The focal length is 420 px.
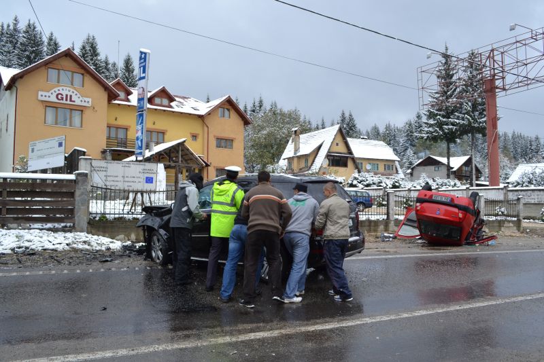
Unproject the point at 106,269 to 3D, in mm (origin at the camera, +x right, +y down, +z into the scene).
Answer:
(-3018, 1623, 7625)

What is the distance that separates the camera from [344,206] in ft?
19.4

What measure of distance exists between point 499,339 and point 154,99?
118ft

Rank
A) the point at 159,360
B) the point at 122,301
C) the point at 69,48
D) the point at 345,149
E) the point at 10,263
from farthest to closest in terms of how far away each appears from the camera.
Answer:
the point at 345,149
the point at 69,48
the point at 10,263
the point at 122,301
the point at 159,360

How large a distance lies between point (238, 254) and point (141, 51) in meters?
16.5

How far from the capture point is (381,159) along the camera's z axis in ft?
192

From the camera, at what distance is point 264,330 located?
4.54 meters

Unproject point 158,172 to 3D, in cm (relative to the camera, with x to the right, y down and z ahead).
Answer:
(-427, -33, 1580)

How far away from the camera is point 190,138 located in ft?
124

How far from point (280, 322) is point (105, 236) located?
798 centimetres

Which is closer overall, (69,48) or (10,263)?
(10,263)

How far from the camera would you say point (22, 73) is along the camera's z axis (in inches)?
1113

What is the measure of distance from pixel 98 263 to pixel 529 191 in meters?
23.5

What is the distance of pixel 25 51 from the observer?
209ft

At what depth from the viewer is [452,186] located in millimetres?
37219

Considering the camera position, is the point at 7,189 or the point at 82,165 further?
the point at 82,165

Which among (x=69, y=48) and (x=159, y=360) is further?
(x=69, y=48)

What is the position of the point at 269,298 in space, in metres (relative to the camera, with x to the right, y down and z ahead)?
(-0.03, 1.66, 5.89)

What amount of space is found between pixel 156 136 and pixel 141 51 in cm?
1758

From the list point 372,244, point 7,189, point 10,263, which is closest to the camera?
point 10,263

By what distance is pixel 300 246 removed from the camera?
5.83 meters

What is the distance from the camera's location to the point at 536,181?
134ft

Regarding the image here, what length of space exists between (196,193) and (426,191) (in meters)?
7.98
